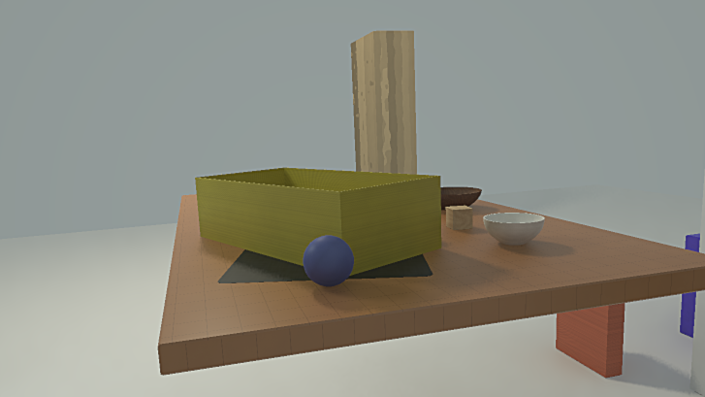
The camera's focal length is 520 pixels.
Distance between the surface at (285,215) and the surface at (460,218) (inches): 13
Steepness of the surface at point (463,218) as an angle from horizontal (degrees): 90
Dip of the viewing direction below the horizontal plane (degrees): 8
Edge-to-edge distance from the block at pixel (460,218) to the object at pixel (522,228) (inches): 3
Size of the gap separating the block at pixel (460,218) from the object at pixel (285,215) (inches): 4
